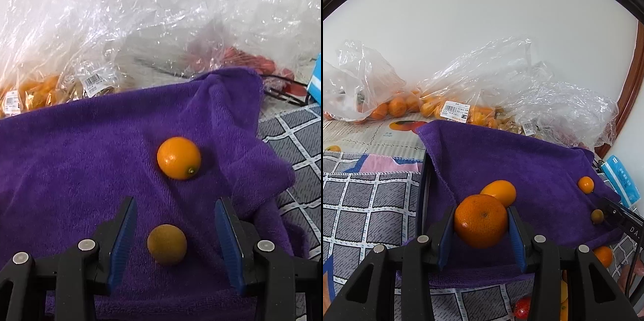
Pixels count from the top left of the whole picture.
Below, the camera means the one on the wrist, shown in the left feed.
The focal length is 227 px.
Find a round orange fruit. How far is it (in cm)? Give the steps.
Position in the image: (178, 158)
Edges: (156, 159), (201, 159)
Apparent size = 201 − 156 = 45 px
Actual size ≈ 3.5 cm
Distance = focal length × actual size / apparent size = 227 × 3.5 / 45 = 17.7 cm
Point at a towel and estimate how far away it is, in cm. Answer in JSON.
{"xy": [69, 152], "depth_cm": 21.7}
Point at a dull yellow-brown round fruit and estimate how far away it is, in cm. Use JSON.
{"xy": [167, 244], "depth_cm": 12.1}
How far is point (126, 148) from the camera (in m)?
0.210
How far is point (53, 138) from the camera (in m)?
0.234
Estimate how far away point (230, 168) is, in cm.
15.4
